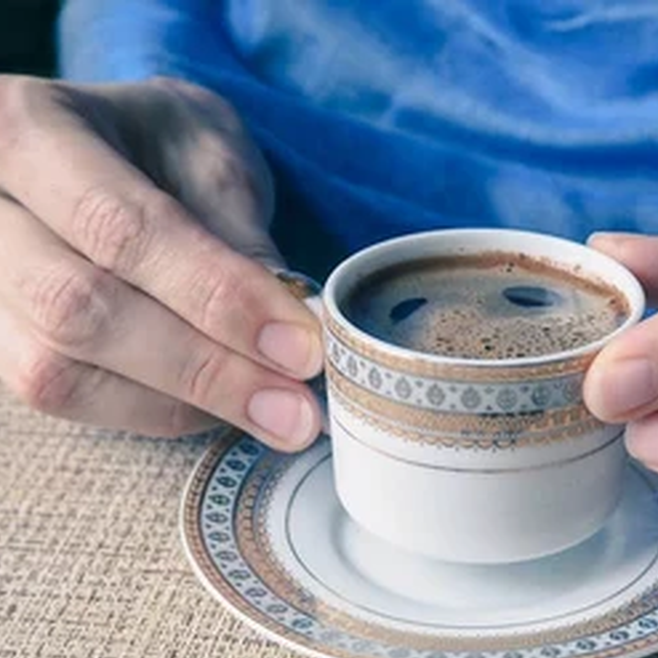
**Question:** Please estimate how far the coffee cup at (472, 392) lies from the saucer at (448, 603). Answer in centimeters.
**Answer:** 4.8 centimeters.

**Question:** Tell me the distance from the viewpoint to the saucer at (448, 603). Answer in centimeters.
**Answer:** 45.4 centimeters.

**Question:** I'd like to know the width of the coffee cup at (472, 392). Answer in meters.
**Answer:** 0.066 meters.

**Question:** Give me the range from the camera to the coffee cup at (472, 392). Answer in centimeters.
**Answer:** 43.0 centimeters.

